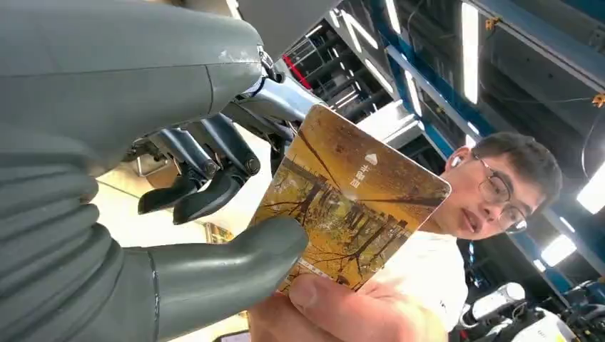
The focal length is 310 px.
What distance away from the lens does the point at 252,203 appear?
21.05 inches

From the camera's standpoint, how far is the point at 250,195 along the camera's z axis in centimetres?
52.2
